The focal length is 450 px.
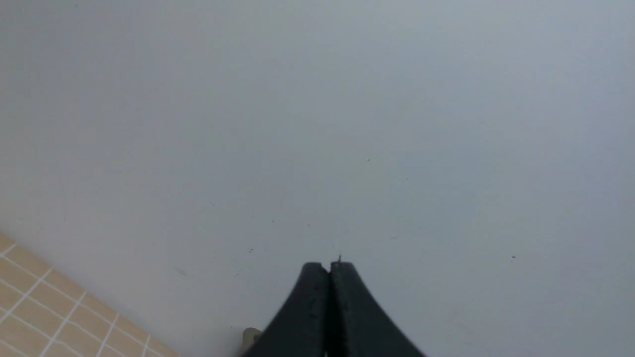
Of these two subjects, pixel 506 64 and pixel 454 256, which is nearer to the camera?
pixel 506 64

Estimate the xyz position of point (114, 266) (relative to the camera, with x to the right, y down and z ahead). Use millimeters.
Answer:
(-258, 103, 566)

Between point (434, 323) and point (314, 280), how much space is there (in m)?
0.607

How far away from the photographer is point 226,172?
1.857ft

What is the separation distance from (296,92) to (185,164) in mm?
165

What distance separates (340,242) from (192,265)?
0.197 m

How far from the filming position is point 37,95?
51.4 centimetres

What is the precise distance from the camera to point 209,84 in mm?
540

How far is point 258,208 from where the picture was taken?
0.582 metres

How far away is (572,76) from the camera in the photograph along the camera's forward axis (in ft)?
1.937

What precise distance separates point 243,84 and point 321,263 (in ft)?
0.844

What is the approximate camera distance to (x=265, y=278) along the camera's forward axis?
1.979 ft

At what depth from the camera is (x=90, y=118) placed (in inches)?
20.79

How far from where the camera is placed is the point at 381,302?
25.10 inches

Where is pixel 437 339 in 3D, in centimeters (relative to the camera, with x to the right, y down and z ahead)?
(17.4, 22.9, 66.3)

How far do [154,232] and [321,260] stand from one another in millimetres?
220

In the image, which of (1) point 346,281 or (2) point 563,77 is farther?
(2) point 563,77

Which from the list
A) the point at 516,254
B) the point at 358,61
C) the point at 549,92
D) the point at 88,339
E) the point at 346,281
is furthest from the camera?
the point at 516,254

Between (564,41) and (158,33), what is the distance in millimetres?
502

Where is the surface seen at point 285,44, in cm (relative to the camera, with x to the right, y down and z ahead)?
(-4.1, -16.9, 54.1)

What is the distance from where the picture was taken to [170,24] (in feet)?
1.702

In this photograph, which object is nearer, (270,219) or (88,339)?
(88,339)

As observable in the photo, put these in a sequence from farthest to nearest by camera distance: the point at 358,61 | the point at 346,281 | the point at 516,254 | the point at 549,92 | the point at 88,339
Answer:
1. the point at 516,254
2. the point at 549,92
3. the point at 358,61
4. the point at 88,339
5. the point at 346,281
